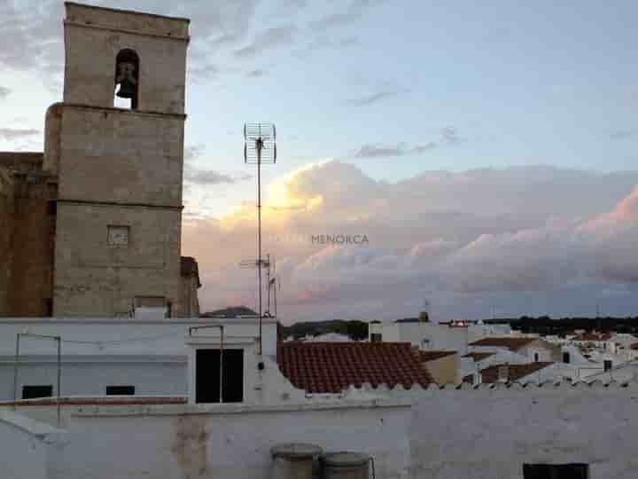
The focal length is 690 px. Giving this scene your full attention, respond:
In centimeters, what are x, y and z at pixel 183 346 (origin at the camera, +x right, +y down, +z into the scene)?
(-291, 230, 1485)

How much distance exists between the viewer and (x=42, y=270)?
1850cm

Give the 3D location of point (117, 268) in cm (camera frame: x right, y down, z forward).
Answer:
(-536, 77, 1833)

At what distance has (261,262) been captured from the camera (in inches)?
574

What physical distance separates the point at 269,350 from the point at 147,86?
8849mm

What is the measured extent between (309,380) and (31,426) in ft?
24.4

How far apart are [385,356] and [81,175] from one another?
9.35 m

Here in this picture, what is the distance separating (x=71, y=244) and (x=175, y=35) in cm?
654

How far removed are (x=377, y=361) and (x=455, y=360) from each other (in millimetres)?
12360

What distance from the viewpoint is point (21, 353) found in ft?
46.7

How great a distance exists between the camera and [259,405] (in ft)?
31.9

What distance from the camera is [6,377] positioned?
14180 mm

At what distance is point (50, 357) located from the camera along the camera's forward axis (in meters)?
14.3

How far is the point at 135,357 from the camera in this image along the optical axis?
14562mm

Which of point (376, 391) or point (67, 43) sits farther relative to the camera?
point (67, 43)

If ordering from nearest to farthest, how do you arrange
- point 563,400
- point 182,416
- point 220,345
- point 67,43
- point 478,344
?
point 182,416 < point 220,345 < point 563,400 < point 67,43 < point 478,344

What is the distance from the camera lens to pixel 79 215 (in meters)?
18.4

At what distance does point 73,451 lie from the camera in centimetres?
912

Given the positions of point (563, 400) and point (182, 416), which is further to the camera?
point (563, 400)

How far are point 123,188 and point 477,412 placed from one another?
1081 centimetres

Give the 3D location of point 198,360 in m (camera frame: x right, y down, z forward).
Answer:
(-2.16, 2.16, 12.28)

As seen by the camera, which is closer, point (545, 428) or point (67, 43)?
point (545, 428)

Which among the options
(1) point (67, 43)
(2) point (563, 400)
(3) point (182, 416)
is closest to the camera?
(3) point (182, 416)
